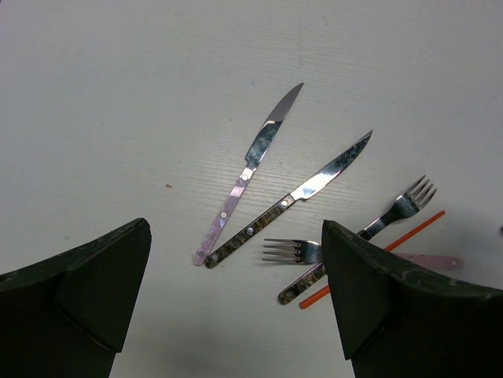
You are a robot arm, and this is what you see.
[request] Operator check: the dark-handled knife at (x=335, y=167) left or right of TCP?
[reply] right
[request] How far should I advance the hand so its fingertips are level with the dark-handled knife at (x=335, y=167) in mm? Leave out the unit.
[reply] 155
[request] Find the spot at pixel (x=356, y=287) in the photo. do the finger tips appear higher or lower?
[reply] higher
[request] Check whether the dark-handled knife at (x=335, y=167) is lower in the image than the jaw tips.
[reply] no
